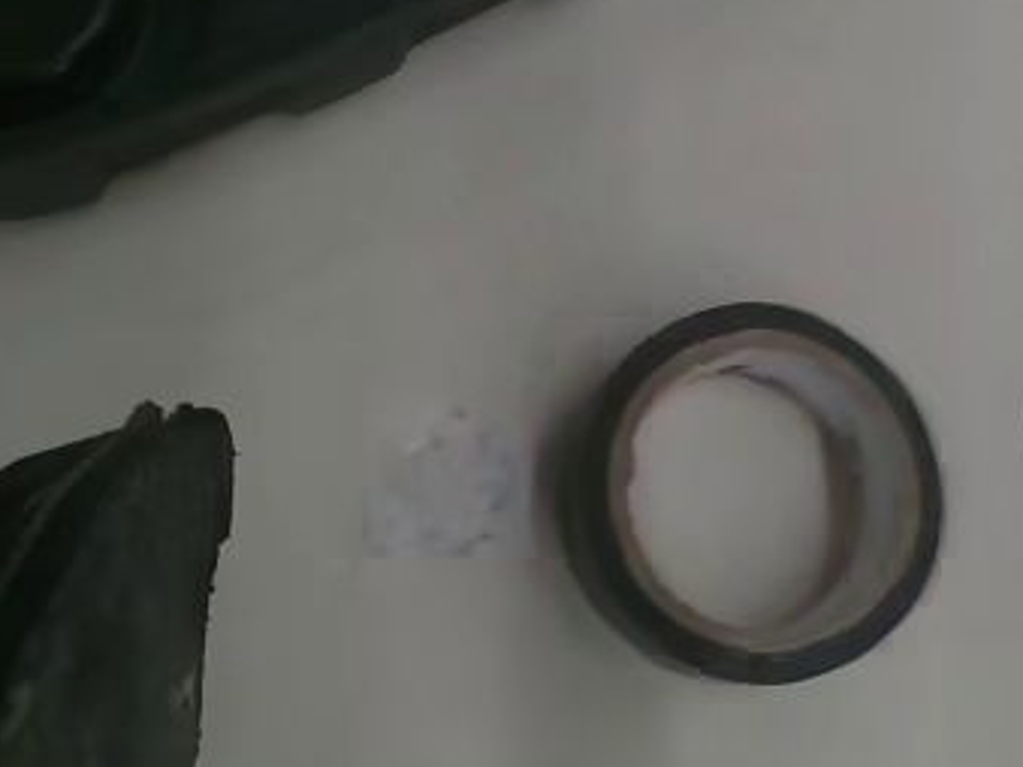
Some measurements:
the black tape roll aperture needed - 5.1 cm
